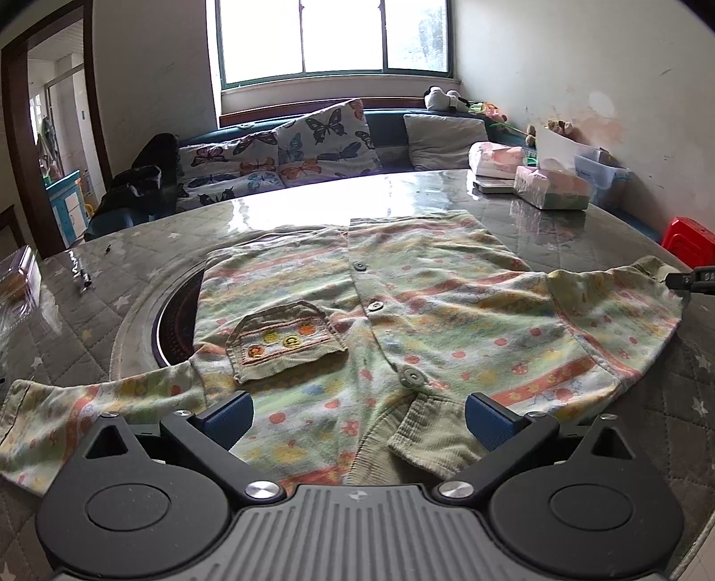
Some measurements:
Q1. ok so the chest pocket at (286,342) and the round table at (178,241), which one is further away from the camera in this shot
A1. The round table

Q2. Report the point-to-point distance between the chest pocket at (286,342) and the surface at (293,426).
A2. 8.4 cm

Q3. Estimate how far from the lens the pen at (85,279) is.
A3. 34.3 cm

